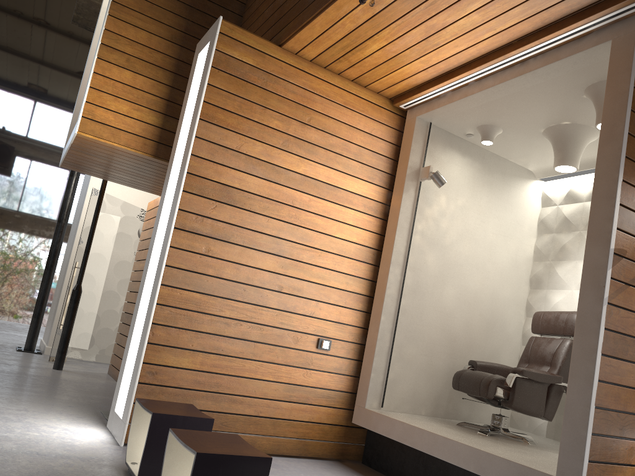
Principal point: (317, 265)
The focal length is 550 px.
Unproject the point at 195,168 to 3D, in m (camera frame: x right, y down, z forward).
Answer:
(-0.86, -0.68, 3.87)

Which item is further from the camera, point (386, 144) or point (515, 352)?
point (515, 352)

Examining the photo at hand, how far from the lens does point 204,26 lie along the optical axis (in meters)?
5.17

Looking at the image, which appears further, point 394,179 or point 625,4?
point 394,179

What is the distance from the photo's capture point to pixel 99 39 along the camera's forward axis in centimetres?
469

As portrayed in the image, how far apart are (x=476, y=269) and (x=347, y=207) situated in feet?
4.48

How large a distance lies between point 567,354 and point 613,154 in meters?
1.82

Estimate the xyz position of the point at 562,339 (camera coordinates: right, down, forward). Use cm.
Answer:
(193, 58, 434)

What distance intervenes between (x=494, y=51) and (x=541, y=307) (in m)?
2.48

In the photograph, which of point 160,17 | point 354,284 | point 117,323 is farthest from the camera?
point 117,323

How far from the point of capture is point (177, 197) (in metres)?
3.84

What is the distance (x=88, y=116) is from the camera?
15.2 feet

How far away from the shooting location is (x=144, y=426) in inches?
126

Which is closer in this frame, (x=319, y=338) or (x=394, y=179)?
(x=319, y=338)

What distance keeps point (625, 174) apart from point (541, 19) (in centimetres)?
111

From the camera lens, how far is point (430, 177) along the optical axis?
4.54m

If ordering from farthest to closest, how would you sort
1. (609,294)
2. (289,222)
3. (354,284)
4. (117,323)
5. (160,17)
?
(117,323) > (160,17) > (354,284) > (289,222) > (609,294)

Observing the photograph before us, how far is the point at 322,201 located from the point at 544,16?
197cm

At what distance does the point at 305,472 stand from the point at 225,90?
2796 millimetres

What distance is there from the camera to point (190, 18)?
5093 millimetres

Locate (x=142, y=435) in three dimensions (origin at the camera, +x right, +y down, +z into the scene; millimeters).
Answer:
(-1018, 988, 3193)

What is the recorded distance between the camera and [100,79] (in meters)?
4.69

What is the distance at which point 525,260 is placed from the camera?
5.28 metres
